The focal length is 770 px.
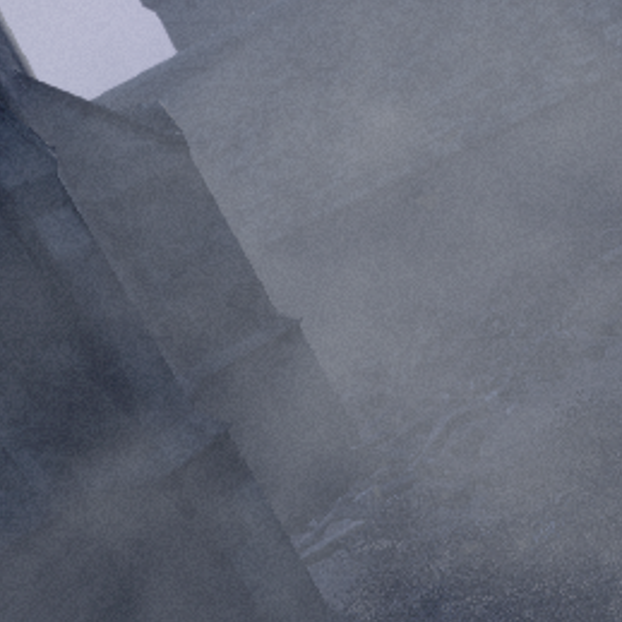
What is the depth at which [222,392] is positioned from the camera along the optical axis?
956cm

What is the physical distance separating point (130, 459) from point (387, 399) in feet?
18.7

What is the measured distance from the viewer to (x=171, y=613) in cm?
700

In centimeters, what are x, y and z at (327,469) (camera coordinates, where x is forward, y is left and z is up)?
(991, -30, -197)

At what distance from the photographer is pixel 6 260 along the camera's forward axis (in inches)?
248

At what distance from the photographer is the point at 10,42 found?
9.26 meters

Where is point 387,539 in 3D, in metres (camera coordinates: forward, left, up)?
(7.92, -0.84, -2.30)

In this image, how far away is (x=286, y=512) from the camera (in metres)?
9.76

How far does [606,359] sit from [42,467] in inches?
259

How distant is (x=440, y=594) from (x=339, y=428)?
11.4ft

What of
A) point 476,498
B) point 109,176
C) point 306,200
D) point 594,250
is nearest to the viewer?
point 476,498

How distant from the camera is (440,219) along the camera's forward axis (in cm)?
1844

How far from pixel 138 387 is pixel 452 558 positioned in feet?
10.0

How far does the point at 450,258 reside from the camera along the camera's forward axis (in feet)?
61.2

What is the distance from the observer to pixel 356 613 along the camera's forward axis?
22.9 ft

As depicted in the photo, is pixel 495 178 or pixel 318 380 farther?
pixel 495 178

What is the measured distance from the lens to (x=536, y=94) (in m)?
17.4

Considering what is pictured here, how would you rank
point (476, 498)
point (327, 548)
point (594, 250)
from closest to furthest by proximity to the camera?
point (476, 498) < point (327, 548) < point (594, 250)

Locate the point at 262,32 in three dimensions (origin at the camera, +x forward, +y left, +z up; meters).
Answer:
(23.90, 1.30, 8.60)

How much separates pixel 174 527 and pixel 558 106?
46.7ft

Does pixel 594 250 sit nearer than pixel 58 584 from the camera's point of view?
No

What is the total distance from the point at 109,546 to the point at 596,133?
14.7 m

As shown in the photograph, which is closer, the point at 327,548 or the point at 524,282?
the point at 327,548
